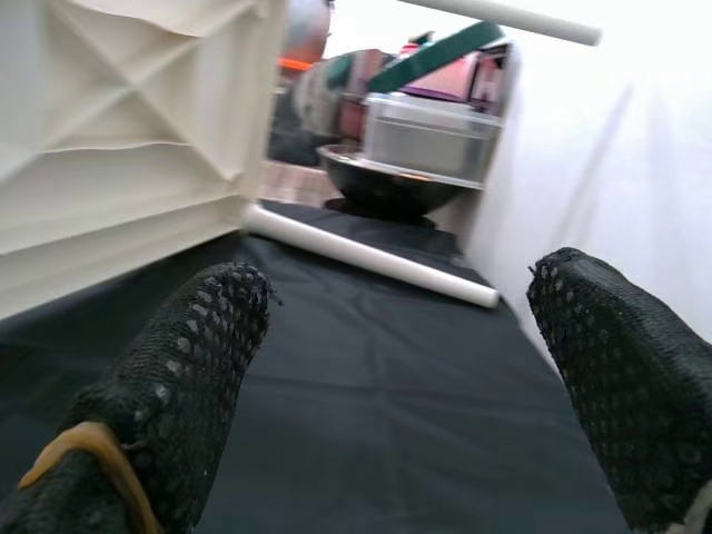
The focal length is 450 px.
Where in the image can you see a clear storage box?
(427, 134)

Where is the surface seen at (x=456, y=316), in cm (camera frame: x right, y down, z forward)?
(12.2, 6.8, 55.2)

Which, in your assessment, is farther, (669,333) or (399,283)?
(399,283)

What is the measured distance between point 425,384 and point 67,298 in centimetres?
33.1

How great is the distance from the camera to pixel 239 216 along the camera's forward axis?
60.6 centimetres

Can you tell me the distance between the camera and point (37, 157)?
300 millimetres

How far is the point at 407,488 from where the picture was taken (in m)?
0.287

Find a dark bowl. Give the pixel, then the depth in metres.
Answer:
(388,184), 0.922 metres

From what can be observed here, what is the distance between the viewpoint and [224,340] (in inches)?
3.02

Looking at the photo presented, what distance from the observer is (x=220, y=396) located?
0.076 meters

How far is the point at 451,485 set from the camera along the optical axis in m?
0.296

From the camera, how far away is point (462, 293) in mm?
597

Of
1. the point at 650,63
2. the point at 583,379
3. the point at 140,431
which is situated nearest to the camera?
the point at 140,431

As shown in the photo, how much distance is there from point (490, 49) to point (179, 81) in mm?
741

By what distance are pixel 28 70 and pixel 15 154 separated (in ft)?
0.171

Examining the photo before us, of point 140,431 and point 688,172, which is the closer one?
point 140,431

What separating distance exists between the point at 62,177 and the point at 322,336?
0.252m

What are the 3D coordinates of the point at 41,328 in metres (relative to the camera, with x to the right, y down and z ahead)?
(-0.251, 0.054, 0.358)

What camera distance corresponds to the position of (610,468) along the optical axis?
0.240ft
